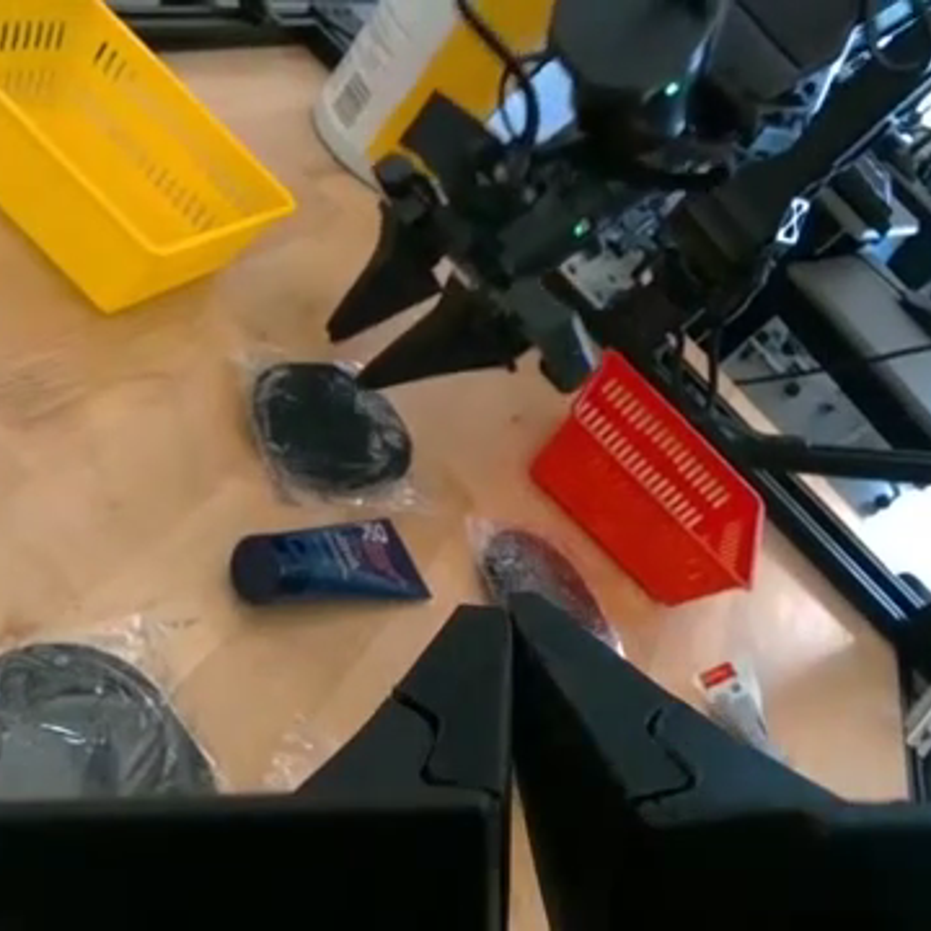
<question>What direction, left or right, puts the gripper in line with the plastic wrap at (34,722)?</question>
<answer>left</answer>
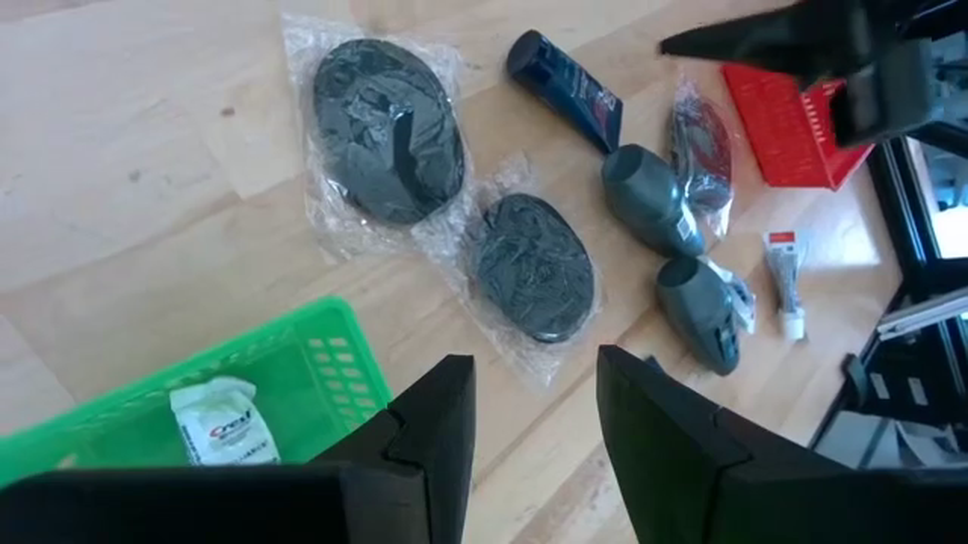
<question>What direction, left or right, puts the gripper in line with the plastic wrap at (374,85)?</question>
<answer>left</answer>
